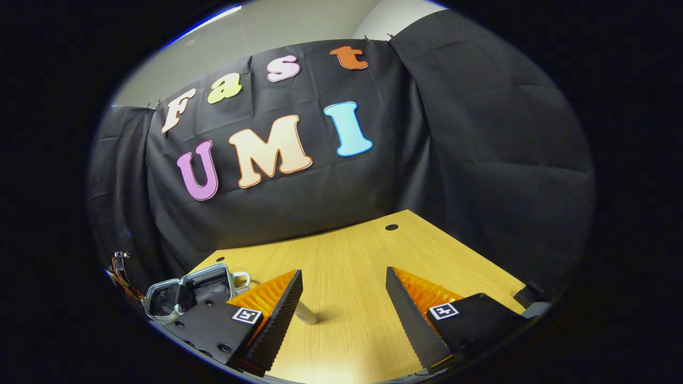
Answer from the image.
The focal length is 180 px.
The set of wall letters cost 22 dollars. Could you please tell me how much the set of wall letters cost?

The set of wall letters cost 22 dollars.

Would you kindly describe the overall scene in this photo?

A gripper with two black and orange fingers reaches over a light wooden table. Behind the table hangs a black cloth decorated with colourful letters that read "Fast UMI". A container with a pale rim sits on the left side of the table, partly behind the gripper.

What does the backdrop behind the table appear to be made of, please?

It appears to be made of black fabric.

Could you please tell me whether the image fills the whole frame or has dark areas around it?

The view is a rounded fisheye image surrounded by black areas at the edges of the frame.

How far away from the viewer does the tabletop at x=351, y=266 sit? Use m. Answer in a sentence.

It's roughly 0.489 m from the lens.

